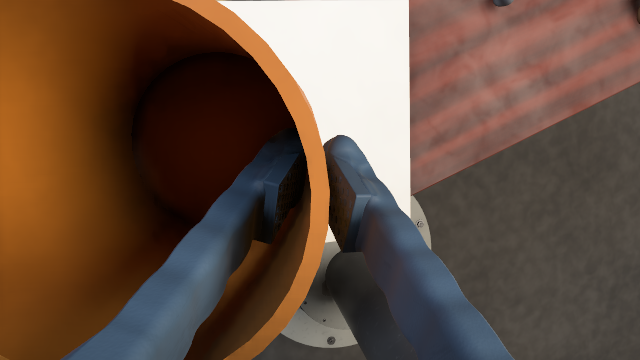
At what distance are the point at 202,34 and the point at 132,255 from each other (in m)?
0.088

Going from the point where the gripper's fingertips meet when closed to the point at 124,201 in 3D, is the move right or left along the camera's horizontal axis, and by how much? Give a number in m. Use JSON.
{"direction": "left", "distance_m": 0.084}

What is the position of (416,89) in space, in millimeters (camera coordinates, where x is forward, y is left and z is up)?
(407, -94, 89)

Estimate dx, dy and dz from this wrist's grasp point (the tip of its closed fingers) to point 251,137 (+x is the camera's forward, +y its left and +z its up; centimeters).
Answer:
(3.2, 3.1, 1.5)

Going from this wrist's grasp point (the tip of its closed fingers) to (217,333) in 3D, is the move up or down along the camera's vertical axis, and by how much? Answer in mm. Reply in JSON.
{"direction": "down", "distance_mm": 48}

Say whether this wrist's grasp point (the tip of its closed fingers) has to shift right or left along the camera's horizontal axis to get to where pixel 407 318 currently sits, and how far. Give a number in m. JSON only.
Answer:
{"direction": "right", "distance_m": 0.028}

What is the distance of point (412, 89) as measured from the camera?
0.406 m

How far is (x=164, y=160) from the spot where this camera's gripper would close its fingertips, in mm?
82

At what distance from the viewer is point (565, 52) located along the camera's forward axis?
1.428ft

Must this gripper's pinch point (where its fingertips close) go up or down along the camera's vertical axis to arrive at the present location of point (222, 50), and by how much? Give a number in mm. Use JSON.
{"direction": "up", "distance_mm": 54}

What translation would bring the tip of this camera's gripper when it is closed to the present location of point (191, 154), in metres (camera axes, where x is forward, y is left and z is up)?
(0.033, 0.061, 0.007)

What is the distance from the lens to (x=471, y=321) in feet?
0.322

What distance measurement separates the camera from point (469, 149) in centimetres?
43.2

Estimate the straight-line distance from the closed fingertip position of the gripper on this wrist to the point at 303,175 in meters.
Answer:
0.011

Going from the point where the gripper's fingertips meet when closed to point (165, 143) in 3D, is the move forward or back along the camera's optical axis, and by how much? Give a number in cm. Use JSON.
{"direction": "forward", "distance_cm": 3.1}

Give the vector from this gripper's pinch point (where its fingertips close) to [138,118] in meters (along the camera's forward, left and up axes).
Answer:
(0.029, 0.086, 0.024)

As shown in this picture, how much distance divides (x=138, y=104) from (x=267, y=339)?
15.2 centimetres

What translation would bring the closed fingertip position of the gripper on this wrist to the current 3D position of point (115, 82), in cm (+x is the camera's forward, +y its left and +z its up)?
(-0.8, 7.9, 3.3)

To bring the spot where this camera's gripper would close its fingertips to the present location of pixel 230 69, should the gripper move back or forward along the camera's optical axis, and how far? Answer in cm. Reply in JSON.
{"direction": "forward", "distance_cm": 2.6}

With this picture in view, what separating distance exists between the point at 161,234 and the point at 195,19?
114mm
